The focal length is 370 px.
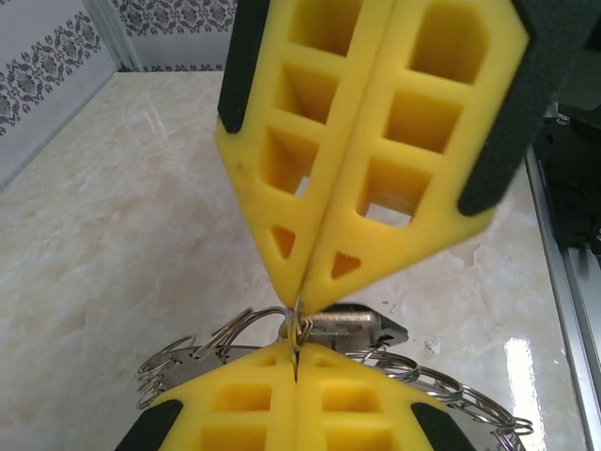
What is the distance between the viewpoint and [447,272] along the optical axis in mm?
355

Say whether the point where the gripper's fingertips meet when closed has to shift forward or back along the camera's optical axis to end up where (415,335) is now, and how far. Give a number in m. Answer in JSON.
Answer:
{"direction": "forward", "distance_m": 0.227}

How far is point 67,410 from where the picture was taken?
32.3cm

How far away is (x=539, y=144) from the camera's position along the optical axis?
43.6 cm

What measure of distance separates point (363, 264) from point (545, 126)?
1.661ft

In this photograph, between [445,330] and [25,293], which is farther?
[25,293]

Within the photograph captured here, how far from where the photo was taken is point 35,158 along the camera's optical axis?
1.912 ft

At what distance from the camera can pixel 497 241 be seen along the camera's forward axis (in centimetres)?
36.9

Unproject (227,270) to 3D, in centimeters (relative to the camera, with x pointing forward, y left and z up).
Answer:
(39.4, 7.1, -4.4)

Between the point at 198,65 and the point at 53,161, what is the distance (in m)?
0.35

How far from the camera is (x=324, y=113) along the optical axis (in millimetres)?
72

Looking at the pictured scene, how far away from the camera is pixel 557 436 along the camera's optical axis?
26.2cm

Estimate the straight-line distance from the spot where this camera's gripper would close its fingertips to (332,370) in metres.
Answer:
0.02

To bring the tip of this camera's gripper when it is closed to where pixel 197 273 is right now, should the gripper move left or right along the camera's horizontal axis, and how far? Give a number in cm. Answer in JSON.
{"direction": "left", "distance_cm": 10.4}

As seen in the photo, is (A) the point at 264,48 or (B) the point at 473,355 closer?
(A) the point at 264,48

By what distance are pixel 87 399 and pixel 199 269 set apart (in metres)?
0.15

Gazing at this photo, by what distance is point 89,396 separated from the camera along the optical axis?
12.88 inches

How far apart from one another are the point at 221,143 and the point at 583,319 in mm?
367

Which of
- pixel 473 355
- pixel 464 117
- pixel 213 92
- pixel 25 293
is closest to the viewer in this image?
pixel 464 117

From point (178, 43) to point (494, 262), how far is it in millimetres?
707

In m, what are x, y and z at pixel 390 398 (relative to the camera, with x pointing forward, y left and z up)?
(0.066, -0.017, -0.030)

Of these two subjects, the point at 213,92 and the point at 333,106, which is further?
the point at 213,92

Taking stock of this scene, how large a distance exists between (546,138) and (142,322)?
0.50 meters

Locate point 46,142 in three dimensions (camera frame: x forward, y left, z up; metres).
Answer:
(0.616, 0.418, 0.145)

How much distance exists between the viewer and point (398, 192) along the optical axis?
0.07 meters

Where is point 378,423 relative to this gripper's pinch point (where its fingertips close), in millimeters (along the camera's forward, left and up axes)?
(-35, -13, 3)

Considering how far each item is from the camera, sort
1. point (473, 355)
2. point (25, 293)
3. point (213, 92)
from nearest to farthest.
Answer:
1. point (473, 355)
2. point (25, 293)
3. point (213, 92)
